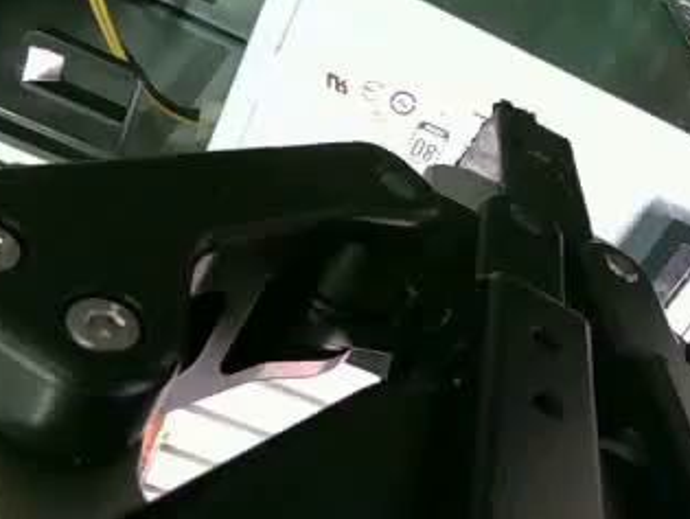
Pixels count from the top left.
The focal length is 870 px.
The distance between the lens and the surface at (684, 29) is 29.6cm.
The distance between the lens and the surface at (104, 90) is 23.7cm.
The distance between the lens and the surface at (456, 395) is 9.2cm.
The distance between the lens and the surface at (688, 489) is 8.2cm.
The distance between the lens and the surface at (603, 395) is 10.7cm.
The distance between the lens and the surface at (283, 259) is 10.5cm.
